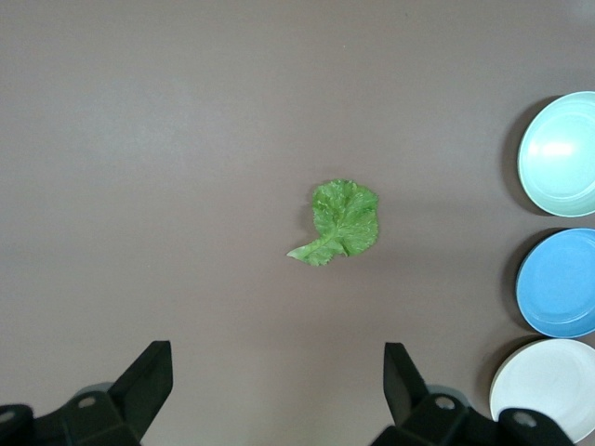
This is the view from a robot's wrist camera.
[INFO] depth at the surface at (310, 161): 58.2 cm
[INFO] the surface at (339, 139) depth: 57.8 cm
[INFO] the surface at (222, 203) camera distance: 58.8 cm
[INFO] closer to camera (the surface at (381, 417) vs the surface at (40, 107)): the surface at (40, 107)
